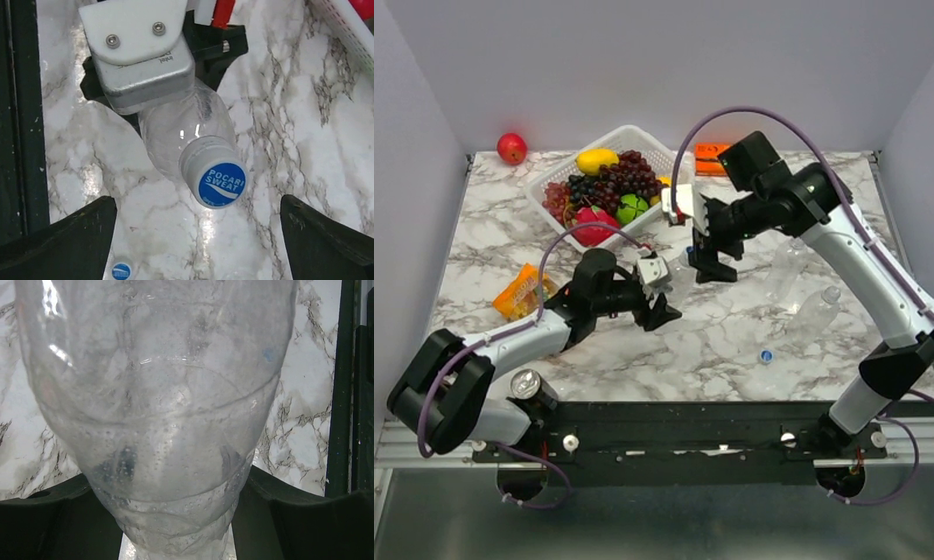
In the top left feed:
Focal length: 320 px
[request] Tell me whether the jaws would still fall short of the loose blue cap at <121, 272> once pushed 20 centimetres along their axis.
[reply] no
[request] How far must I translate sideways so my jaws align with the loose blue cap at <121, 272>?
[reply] left by 4.4 inches
